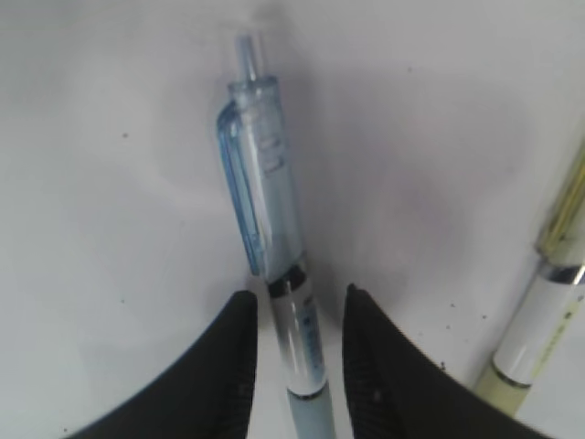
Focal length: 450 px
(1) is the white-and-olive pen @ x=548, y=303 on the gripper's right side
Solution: Yes.
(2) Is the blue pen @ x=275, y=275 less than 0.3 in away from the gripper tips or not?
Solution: No.
